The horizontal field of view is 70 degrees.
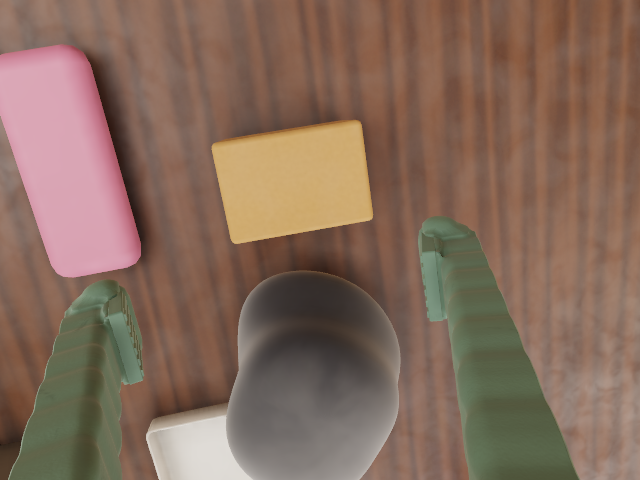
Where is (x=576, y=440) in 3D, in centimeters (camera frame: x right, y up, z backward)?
(34.7, -27.1, -62.3)

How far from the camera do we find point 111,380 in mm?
160

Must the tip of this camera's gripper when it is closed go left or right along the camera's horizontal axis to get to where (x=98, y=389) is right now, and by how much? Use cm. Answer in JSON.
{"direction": "left", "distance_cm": 4.6}

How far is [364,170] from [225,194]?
0.12m

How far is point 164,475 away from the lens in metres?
0.55

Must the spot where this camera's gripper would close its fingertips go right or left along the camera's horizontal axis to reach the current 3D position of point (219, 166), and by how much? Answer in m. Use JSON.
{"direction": "left", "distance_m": 0.065}

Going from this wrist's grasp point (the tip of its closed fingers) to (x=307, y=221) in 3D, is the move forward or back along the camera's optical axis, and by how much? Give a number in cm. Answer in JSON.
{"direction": "forward", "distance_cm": 17.7}

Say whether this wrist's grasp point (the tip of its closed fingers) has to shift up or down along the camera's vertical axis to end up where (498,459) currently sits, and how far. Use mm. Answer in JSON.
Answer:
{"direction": "down", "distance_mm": 17}

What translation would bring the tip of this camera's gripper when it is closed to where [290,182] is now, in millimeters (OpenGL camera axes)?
(-6, 72, -167)

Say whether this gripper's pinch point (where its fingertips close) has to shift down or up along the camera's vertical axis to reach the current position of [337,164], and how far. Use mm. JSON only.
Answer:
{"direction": "up", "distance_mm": 88}

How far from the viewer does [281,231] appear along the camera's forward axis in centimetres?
40.8

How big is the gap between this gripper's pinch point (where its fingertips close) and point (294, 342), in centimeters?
19.3

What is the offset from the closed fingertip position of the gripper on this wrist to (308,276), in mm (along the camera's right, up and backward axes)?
(9, -14, -223)

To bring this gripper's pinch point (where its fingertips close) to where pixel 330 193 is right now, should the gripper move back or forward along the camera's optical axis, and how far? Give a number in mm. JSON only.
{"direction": "forward", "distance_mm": 173}

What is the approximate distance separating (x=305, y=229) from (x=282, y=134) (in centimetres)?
8.5

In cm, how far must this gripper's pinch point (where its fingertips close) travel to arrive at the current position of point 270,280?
22.7

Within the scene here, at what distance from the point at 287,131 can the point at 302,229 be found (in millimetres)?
86

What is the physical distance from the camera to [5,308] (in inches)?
19.66

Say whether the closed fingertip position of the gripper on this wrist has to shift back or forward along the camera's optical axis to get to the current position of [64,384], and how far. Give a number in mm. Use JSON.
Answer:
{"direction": "back", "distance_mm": 95}

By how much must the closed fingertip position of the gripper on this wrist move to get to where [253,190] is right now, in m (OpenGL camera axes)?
(-0.037, 0.065, -0.165)
